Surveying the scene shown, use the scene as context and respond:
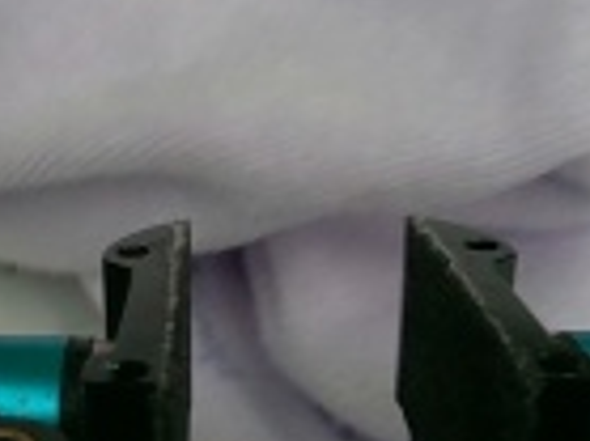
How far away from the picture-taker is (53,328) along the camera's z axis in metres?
0.17

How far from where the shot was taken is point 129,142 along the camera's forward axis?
0.15m

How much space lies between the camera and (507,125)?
0.522 ft

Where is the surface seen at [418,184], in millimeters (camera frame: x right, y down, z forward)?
(20, -6, 157)

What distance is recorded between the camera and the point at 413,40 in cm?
16.8

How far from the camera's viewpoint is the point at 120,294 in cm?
9.2

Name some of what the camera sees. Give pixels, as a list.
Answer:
- garment (490, 14)

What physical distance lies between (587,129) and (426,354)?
7.4cm

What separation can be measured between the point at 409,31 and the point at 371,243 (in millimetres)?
38

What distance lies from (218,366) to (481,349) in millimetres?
84

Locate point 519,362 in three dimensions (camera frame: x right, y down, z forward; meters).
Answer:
(0.018, 0.012, 0.077)

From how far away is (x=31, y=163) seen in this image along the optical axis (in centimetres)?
15.1

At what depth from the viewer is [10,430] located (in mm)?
70

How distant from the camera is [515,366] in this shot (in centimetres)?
7.7
